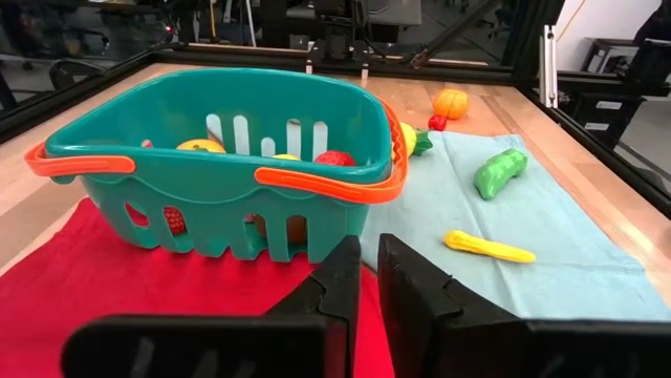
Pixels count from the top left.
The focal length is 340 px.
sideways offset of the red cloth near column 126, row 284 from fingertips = left: 15.8 cm
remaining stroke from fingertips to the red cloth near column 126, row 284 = 10.1 cm
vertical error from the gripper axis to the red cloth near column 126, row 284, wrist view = down: 8.4 cm
